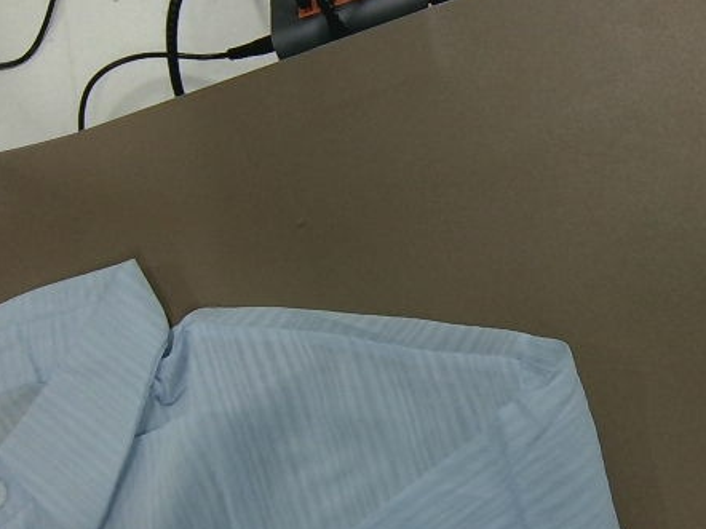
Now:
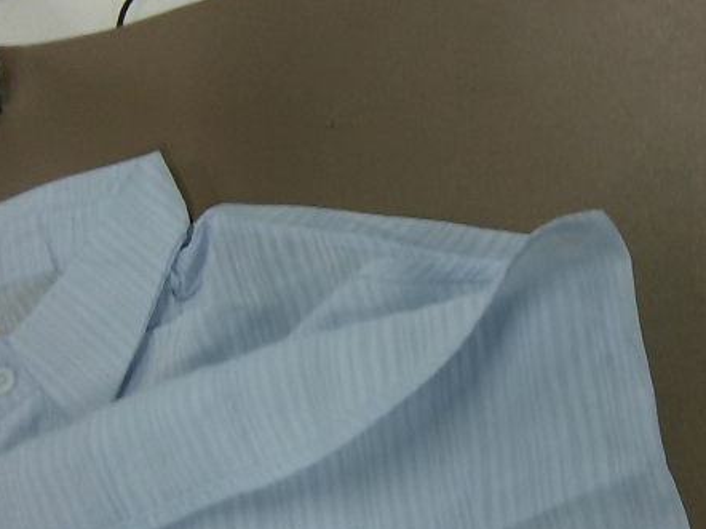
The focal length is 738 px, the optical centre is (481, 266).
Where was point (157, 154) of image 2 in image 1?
[132, 262]
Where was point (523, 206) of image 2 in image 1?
[491, 299]
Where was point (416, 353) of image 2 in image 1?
[397, 448]
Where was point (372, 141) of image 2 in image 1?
[342, 239]
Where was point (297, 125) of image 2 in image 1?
[268, 226]
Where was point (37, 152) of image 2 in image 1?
[11, 262]
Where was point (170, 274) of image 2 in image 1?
[153, 382]
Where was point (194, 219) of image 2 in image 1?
[173, 326]
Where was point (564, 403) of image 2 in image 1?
[542, 494]
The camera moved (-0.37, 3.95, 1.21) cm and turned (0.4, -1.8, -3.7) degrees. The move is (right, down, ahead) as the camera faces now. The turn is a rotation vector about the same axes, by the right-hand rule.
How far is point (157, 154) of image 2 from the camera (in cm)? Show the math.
Match in image 1: (132, 262)
Lens distortion: small
Corrected for the turn = (132, 262) rotated by (-0.4, 1.8, 3.7) degrees = (161, 246)
Shift in y = 246 - 154 = 92 px
Pixels from centre = 246 - 266 = -20 px
Depth = (focal length * move down - pixels from centre * move ahead) / shift = (738 * 3.95 - (-20) * 1.21) / 92 = (2915.1 - (-24.2)) / 92 = 2939.3 / 92 = 31.9 cm
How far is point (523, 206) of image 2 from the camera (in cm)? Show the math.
Match in image 1: (491, 299)
Lens distortion: small
Corrected for the turn = (491, 299) rotated by (-0.4, 1.8, 3.7) degrees = (512, 306)
Shift in y = 306 - 206 = 100 px
Pixels from centre = 306 - 266 = 40 px
Depth = (focal length * move down - pixels from centre * move ahead) / shift = (738 * 3.95 - 40 * 1.21) / 100 = (2915.1 - 48.4) / 100 = 2866.7 / 100 = 28.7 cm
